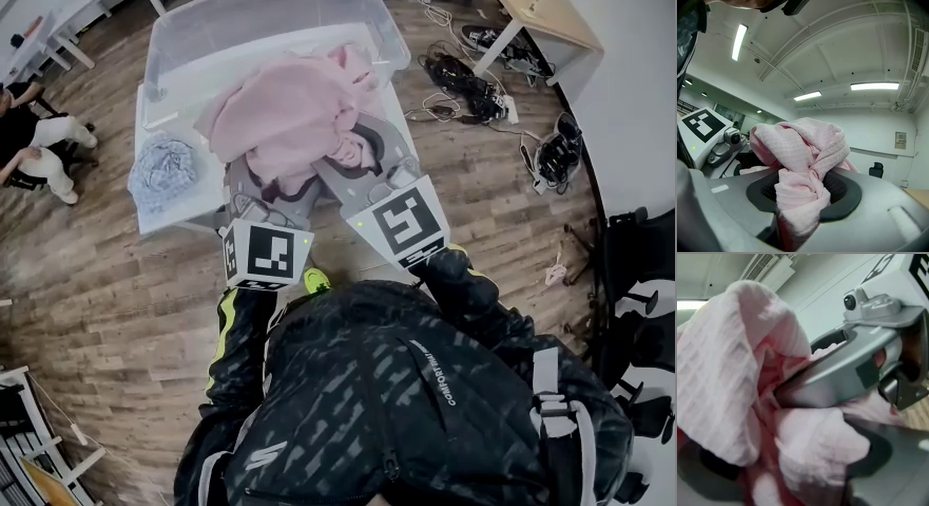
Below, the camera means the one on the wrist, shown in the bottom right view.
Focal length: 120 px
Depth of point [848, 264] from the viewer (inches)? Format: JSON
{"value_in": 56.4}

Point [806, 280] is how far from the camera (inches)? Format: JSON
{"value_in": 73.3}

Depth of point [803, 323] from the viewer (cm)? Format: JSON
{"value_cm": 232.6}

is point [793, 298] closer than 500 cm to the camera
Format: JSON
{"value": true}

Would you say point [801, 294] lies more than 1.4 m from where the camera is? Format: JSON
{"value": true}

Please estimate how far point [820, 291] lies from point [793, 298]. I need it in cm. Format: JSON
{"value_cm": 63.0}

